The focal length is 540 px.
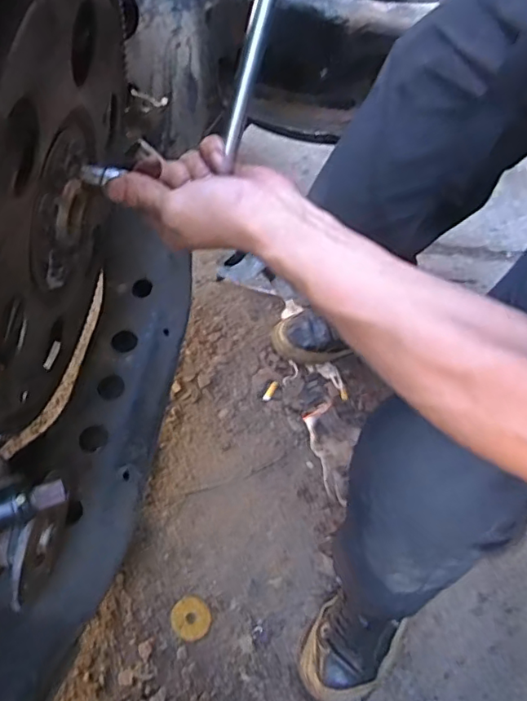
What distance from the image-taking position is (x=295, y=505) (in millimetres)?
914

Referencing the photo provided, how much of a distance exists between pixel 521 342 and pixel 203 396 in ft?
2.376

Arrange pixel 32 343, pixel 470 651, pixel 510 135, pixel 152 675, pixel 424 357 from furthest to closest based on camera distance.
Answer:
pixel 470 651 → pixel 152 675 → pixel 510 135 → pixel 32 343 → pixel 424 357

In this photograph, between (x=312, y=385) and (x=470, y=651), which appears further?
(x=312, y=385)

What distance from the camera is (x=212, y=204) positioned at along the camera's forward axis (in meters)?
0.358

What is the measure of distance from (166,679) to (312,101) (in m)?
0.854

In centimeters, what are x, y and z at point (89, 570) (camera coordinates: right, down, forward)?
(-16.6, 20.8, 48.8)

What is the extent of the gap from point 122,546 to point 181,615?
346 millimetres

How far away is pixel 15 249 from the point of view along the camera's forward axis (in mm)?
288

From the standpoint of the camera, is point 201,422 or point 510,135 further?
point 201,422

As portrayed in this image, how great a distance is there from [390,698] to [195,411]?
1.712 ft

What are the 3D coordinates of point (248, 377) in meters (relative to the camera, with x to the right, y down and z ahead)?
(-0.035, 0.052, 1.015)

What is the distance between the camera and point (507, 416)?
30.2 cm

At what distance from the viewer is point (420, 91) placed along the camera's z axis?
0.535 meters

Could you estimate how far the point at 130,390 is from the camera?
59.4 cm

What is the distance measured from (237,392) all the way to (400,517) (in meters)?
0.638

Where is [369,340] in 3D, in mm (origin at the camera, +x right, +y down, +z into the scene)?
(62, -6, 343)

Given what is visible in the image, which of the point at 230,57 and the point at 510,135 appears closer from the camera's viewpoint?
the point at 510,135

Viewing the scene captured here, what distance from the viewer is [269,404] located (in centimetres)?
99.6

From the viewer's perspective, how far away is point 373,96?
0.567 m

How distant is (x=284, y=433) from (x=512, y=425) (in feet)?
2.261

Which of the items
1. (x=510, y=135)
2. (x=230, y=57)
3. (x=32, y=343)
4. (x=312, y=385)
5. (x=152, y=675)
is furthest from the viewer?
(x=312, y=385)

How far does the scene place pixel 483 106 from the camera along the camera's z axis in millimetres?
507
